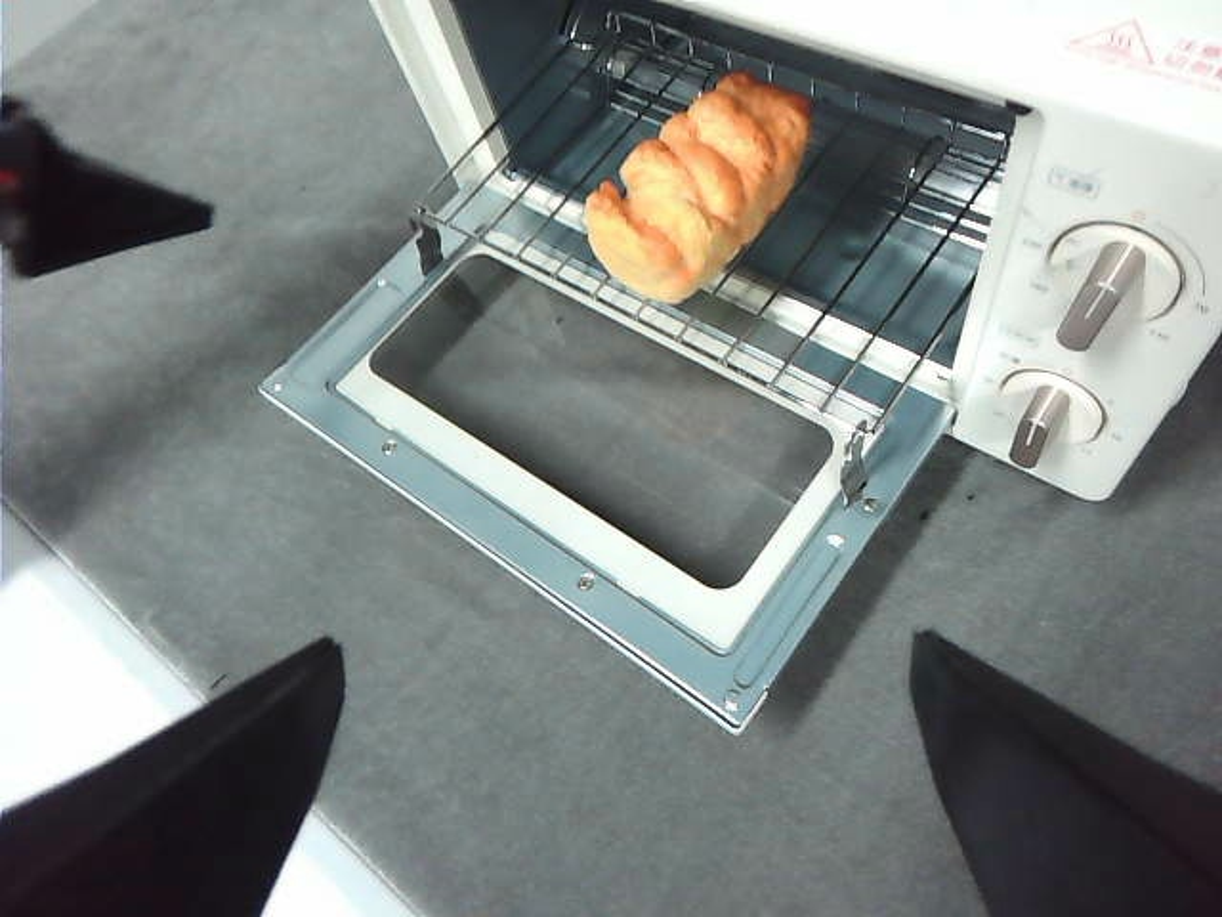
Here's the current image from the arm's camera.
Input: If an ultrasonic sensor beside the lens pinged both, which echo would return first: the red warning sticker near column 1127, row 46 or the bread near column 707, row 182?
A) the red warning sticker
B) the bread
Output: A) the red warning sticker
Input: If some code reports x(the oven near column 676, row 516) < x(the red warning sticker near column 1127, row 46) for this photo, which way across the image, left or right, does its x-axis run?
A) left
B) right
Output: B) right
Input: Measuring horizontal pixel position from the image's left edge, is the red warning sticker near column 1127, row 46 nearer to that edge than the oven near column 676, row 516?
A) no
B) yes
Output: A) no
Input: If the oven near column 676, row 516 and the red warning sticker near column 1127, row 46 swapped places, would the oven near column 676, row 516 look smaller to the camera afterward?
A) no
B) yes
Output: A) no
